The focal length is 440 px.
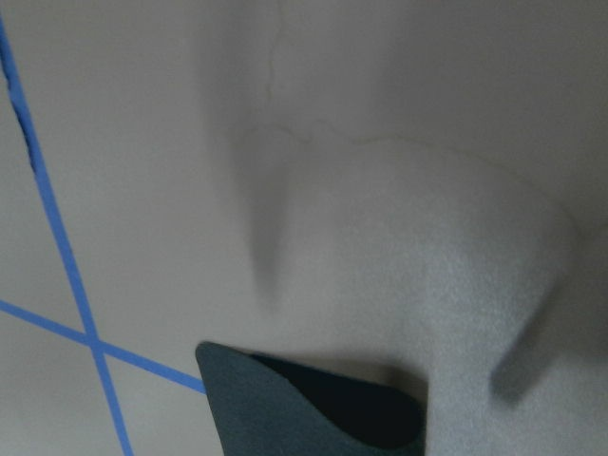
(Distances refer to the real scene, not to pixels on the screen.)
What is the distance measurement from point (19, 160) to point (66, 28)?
0.254 ft

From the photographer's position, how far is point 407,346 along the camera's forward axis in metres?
0.155

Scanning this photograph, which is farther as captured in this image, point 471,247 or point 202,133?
point 202,133

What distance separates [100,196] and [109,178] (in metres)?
0.013

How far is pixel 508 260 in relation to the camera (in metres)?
0.125

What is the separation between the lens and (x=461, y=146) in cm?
11.6

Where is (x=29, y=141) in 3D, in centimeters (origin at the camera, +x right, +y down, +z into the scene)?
(-12.0, -3.7, 19.1)

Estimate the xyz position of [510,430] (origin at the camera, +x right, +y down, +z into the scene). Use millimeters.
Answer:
(72, 71, 152)

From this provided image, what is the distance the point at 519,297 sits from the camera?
0.129 metres

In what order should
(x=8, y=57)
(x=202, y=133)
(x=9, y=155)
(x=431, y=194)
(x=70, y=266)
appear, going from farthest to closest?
(x=70, y=266)
(x=9, y=155)
(x=8, y=57)
(x=202, y=133)
(x=431, y=194)

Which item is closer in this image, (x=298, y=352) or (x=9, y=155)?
(x=298, y=352)

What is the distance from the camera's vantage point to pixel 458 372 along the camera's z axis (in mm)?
151

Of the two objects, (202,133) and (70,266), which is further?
(70,266)

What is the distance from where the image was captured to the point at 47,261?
23.1cm

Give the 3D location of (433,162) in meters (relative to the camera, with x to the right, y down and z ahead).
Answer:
(0.036, -0.018, 0.121)

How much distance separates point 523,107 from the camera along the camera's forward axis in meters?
0.106

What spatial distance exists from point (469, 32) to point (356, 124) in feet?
0.121

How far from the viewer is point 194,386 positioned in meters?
0.228

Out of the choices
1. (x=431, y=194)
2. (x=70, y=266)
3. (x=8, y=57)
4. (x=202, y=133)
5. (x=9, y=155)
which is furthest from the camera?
(x=70, y=266)

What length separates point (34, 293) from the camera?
0.832ft

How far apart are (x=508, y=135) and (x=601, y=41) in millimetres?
27

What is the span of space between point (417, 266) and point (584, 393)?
0.064 metres

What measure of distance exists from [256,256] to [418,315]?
0.062m
